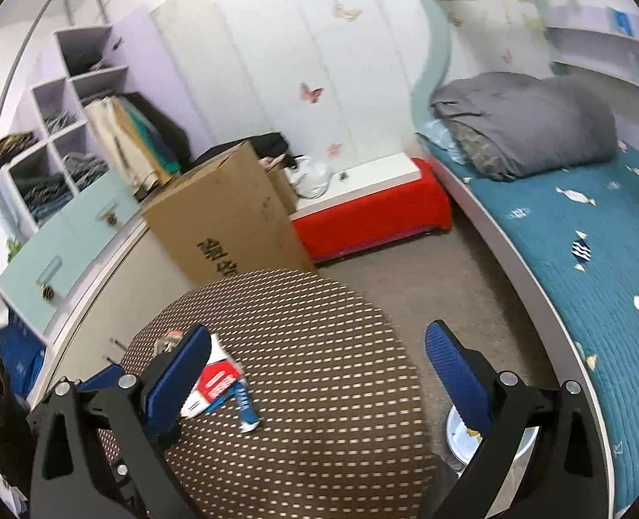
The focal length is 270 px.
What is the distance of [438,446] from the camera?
0.653 meters

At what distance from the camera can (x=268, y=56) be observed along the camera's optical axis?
3.609 feet

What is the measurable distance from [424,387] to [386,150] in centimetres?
124.8

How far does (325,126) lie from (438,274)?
99.2 centimetres

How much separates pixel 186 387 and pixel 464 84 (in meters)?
1.501

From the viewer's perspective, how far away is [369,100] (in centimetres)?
124.9

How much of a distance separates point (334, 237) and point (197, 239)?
2.269 feet

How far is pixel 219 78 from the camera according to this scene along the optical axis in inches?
45.63

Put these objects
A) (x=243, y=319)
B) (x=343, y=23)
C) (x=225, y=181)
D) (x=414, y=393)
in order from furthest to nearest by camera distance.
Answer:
(x=343, y=23) > (x=225, y=181) > (x=243, y=319) > (x=414, y=393)

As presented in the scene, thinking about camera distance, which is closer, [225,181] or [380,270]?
[225,181]

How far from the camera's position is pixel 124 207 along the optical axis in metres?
0.930

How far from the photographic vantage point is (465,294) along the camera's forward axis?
1051 mm

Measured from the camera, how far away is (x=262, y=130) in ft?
4.501

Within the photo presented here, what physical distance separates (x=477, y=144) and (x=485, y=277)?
0.598m

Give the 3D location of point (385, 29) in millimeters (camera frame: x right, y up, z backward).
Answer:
(346, 1190, -972)

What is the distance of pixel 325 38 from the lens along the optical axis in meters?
1.031

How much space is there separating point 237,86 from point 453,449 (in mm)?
1756

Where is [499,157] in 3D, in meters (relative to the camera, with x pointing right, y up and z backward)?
(0.645, 0.356, -0.747)

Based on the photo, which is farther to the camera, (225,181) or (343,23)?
(343,23)

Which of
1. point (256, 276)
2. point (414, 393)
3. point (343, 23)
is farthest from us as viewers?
point (343, 23)

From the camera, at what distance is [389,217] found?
1.303m

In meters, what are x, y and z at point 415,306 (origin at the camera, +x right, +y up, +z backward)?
(0.424, -0.213, -1.124)
